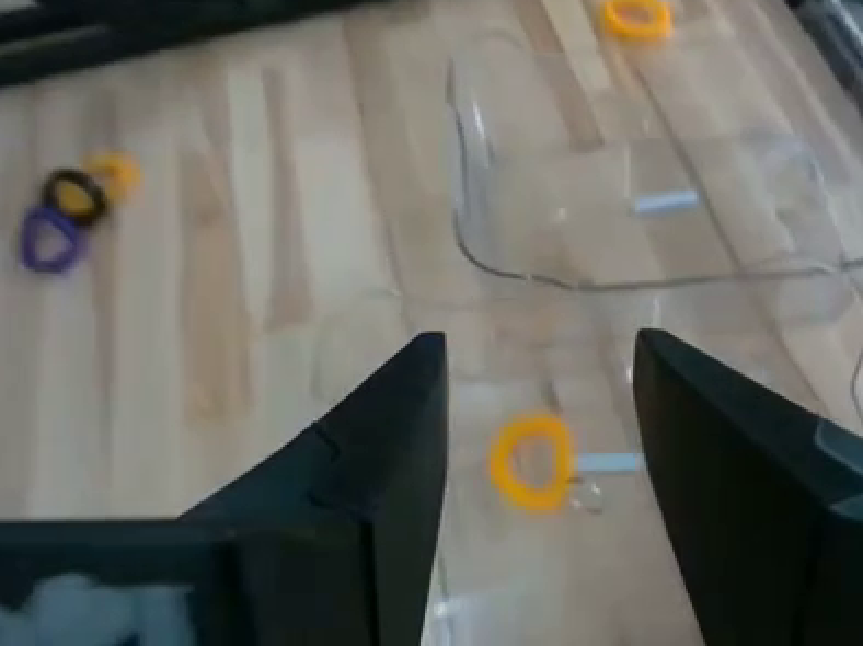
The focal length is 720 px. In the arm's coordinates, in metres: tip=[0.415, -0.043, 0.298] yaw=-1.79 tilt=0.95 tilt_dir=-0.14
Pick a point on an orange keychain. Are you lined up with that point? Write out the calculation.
Orange keychain: pixel (542, 500)
Spot straight below the gripper: (576, 611)
Gap right in the image ≈ -0.014 m
Gap up in the image ≈ 0.054 m
Image right, in the arm's axes = (cos(yaw), sin(yaw)) = (cos(-1.79), sin(-1.79)) = (-0.217, -0.976)
Image up, in the arm's axes = (-sin(yaw), cos(yaw)) = (0.976, -0.217)
Move = gap right × image right + gap up × image up = -0.014 × (-0.217, -0.976) + 0.054 × (0.976, -0.217) = (0.056, 0.002) m
Target = tip + move = (0.415, -0.043) + (0.056, 0.002) = (0.471, -0.041) m
Distance to move = √(0.056² + 0.002²) = 0.056 m
Lined up (within 0.02 m)? 0.056 ≥ 0.02, so no
